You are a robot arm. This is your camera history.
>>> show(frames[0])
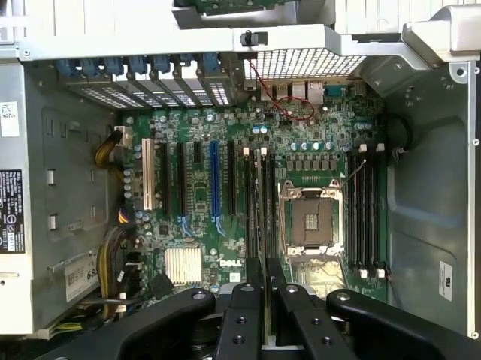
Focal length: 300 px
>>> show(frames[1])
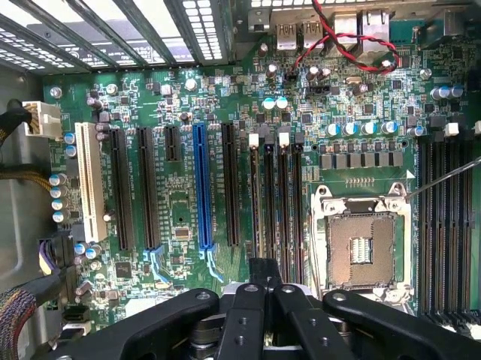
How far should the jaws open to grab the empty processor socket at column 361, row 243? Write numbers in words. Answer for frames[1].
Forty-nine millimetres.
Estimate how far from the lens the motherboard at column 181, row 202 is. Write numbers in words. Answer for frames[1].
Two hundred twenty-four millimetres.
